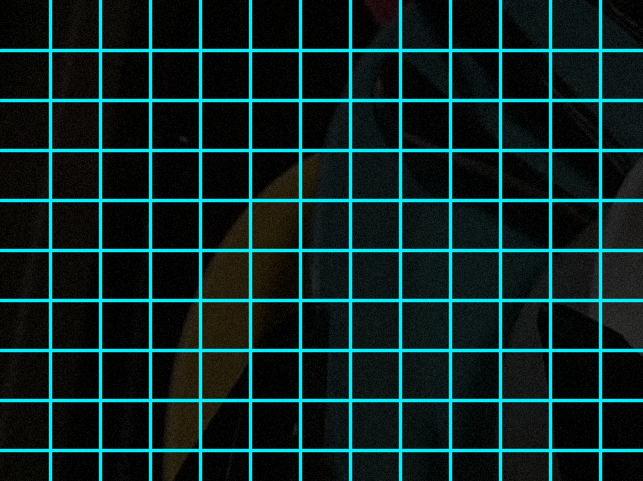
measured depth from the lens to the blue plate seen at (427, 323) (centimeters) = 16.5
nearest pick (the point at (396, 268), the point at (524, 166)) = point at (396, 268)
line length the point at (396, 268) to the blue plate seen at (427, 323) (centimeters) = 1.9
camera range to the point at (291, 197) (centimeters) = 19.2
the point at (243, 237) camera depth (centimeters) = 18.1
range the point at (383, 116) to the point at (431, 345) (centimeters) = 5.5
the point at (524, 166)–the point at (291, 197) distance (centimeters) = 6.4
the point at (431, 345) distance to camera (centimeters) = 16.3
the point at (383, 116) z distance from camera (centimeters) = 14.9
